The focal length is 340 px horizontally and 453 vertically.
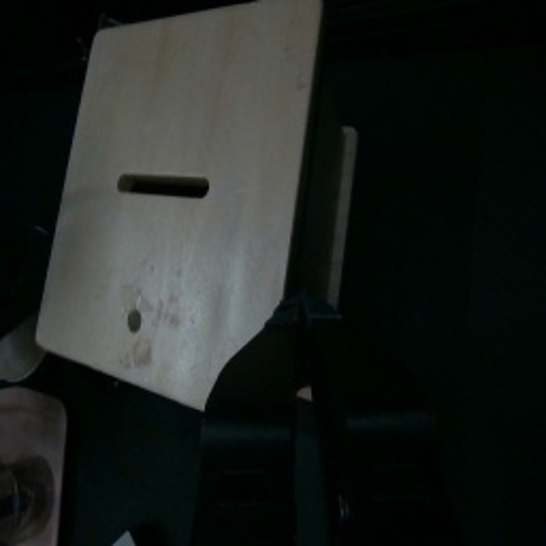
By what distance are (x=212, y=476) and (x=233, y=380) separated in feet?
0.060

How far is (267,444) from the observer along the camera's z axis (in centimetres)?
7.1

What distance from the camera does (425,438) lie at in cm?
7.1

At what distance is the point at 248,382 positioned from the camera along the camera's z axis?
3.28 inches

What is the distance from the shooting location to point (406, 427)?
2.81 inches

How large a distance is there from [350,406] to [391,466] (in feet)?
0.040

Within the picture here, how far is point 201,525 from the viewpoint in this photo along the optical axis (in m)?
0.066

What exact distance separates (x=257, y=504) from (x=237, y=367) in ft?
0.090

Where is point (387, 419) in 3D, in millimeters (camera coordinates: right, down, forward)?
(24, 24, 72)

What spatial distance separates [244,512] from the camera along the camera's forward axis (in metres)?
0.068

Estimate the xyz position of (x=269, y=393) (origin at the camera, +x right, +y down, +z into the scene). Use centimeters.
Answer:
(-0.1, 2.2, 8.0)

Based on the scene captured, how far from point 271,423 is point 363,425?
0.020 m

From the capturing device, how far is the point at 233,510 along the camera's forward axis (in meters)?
0.068

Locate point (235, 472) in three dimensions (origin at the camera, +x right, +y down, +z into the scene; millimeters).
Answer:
(-8, 32, 71)

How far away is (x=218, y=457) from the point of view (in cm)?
7.1

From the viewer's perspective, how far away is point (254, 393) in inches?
3.14
